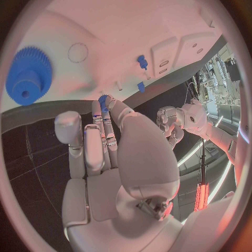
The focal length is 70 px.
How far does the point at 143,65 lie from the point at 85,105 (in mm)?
181

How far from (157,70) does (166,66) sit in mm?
26

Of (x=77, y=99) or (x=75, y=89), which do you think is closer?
(x=75, y=89)

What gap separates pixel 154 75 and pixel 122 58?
13.2 centimetres

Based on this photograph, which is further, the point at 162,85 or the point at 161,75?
the point at 162,85

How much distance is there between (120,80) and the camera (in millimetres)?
155

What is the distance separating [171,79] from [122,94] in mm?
248

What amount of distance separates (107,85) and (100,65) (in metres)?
0.063

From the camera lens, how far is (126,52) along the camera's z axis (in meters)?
0.085

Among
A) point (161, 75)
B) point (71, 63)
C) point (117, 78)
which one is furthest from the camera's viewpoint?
point (161, 75)

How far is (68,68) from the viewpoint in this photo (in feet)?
0.199

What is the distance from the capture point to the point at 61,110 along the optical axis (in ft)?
0.459

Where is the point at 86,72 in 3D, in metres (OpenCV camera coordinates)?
(-0.056, -0.065, 0.088)

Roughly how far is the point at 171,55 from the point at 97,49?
15.0 centimetres

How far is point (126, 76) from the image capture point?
14.8cm

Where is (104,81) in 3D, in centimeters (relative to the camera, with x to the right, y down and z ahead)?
(-3.9, -7.2, 12.9)

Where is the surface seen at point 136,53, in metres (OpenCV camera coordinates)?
(0.021, -0.095, 0.091)

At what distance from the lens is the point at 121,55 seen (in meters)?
0.088

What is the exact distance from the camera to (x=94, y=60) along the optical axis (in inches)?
2.94

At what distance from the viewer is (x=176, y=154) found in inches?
37.73

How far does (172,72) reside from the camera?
19.5cm

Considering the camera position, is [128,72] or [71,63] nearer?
[71,63]

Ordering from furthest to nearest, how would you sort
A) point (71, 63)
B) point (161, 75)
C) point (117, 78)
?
1. point (161, 75)
2. point (117, 78)
3. point (71, 63)
